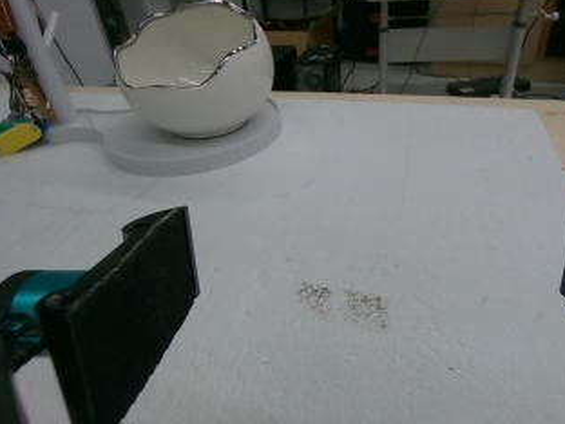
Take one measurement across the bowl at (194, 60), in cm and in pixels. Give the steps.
Actual size ≈ 12.6 cm
Edges: (126, 98), (268, 44)
Size in pixels = sqrt((268 - 126)^2 + (98 - 44)^2) = 152 px
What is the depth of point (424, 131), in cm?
38.1
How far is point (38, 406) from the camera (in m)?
0.17
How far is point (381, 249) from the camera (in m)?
0.25
